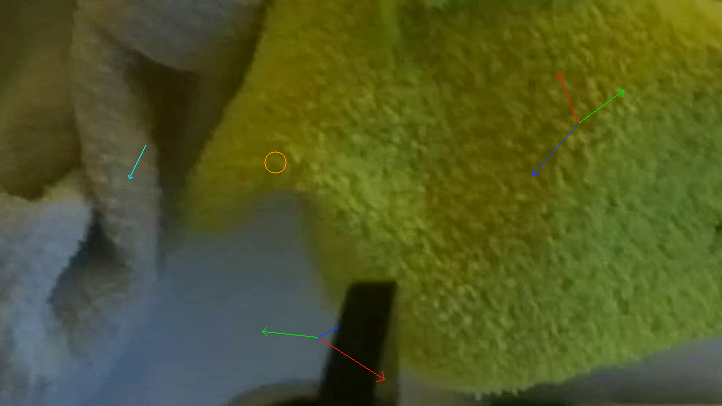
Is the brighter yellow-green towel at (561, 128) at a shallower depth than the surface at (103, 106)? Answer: yep
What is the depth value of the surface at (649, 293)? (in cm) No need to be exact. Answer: 23 cm
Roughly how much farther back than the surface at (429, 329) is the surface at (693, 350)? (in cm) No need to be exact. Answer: 6 cm
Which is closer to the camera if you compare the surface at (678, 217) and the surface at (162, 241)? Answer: the surface at (678, 217)
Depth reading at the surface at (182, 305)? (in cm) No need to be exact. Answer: 30 cm
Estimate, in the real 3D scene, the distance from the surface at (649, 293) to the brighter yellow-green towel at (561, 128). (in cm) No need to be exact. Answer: 5 cm
